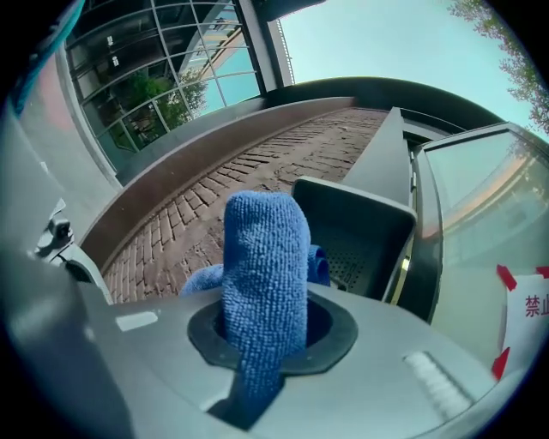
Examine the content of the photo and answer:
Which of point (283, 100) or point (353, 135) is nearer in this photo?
point (353, 135)

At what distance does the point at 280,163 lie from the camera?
2.069ft

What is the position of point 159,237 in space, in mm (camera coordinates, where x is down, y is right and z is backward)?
(93, -526, -469)

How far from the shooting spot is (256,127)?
925mm

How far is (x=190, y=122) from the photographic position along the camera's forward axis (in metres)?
2.620

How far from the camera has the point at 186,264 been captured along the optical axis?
13.43 inches

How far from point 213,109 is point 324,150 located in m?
4.421

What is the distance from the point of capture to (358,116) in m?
1.240

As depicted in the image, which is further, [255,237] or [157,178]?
[157,178]

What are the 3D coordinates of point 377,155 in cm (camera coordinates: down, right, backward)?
(-17.4, 28.8, -29.5)

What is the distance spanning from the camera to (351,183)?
0.241m

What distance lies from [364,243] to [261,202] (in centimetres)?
11.3

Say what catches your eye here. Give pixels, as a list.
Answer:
- cloth [261,274]

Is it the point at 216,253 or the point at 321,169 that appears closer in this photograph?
the point at 216,253

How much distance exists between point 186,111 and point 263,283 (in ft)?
15.736

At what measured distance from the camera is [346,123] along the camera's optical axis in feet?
3.277

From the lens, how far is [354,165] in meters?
0.283

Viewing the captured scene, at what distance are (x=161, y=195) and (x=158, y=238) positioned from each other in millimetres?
345
